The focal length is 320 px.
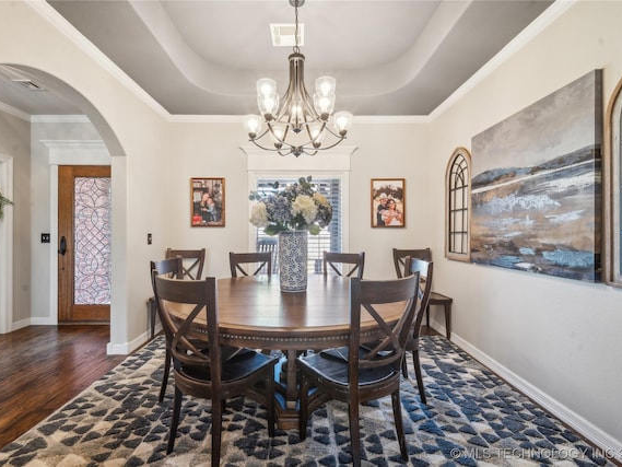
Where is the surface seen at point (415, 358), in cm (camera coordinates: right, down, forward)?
(72, 86, 224)

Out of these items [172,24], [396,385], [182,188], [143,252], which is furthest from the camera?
[182,188]

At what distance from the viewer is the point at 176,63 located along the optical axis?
284 centimetres

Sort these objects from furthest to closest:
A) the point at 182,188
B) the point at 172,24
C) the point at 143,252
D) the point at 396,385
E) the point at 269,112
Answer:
the point at 182,188
the point at 143,252
the point at 172,24
the point at 269,112
the point at 396,385

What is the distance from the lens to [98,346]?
326 centimetres

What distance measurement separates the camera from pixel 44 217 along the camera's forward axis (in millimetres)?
4019

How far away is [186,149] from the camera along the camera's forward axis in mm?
4019

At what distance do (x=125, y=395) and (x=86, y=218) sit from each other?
274 cm

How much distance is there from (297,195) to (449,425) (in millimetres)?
1686

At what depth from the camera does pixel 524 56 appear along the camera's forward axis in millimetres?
2451

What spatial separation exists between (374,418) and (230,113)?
11.6 feet

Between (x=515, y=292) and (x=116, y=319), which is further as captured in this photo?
(x=116, y=319)

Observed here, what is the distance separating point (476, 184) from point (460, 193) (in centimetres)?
45

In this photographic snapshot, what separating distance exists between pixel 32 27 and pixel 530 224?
3574 millimetres

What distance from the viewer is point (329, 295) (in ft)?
6.74

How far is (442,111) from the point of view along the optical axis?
3.77 m

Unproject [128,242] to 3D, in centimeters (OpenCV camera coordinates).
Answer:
(-176, 8, 303)

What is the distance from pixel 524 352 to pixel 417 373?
873 mm

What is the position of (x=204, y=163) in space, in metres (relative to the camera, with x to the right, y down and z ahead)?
(-1.35, -0.89, 4.03)

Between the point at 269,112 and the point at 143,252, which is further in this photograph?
the point at 143,252

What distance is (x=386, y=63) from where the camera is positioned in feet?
11.2

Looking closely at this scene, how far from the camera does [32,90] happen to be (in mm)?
3299

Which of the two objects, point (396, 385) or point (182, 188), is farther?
point (182, 188)
